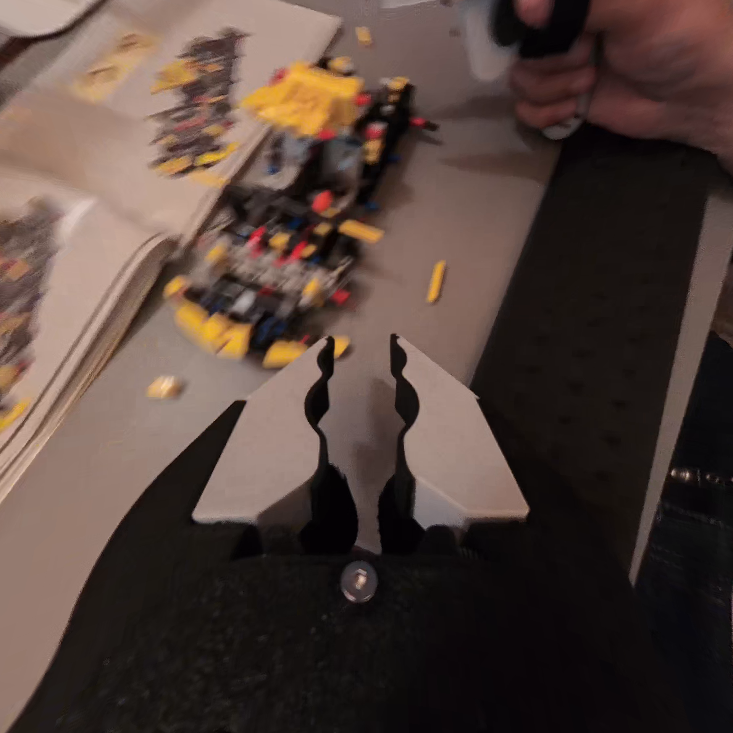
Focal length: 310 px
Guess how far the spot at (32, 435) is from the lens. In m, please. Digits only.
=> 0.179
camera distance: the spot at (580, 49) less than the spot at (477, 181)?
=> yes
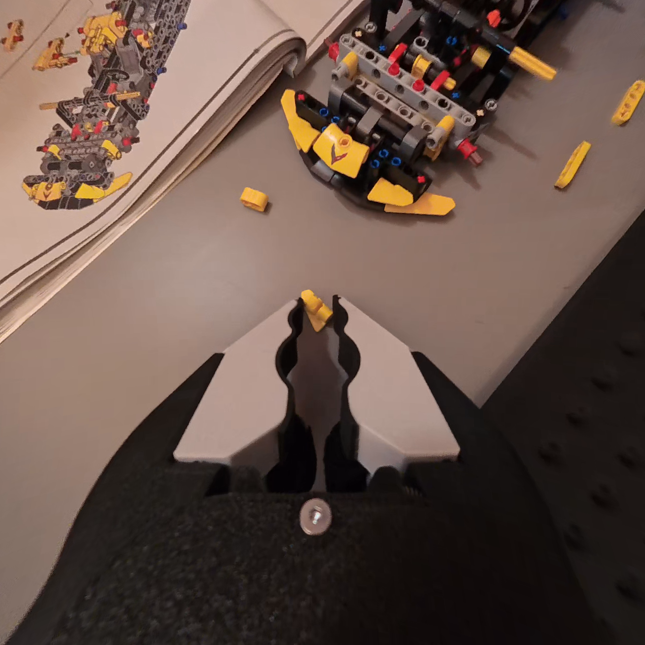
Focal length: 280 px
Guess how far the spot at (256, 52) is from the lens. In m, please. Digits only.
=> 0.158
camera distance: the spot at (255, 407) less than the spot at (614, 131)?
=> yes
